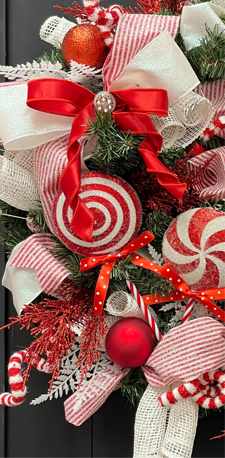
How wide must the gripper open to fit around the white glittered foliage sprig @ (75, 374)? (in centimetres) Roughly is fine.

about 7 cm

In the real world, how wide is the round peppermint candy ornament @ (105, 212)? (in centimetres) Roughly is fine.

about 12 cm

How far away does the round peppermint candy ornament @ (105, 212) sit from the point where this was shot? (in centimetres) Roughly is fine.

about 80 cm

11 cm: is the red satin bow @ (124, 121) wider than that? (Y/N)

Y

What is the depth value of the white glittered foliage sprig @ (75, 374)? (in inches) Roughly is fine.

about 36 in

